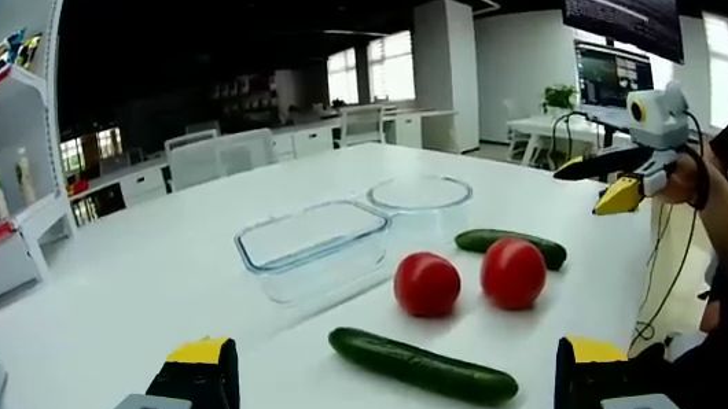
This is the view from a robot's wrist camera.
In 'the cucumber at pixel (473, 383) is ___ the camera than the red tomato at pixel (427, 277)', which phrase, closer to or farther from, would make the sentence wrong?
Farther from.
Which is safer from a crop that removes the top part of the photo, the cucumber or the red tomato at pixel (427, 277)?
The cucumber.
